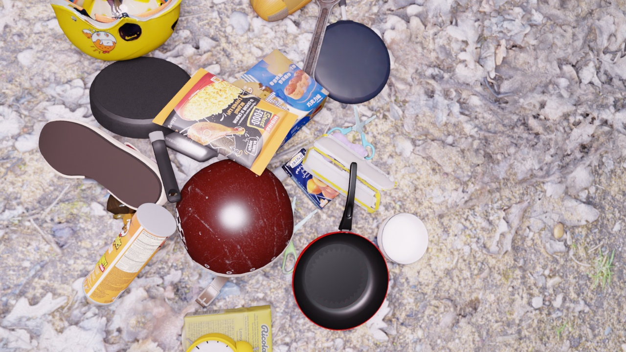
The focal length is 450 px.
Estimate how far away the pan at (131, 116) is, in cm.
85.1
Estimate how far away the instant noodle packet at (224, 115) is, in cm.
84.5
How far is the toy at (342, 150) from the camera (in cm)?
100.6
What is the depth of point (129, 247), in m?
0.793
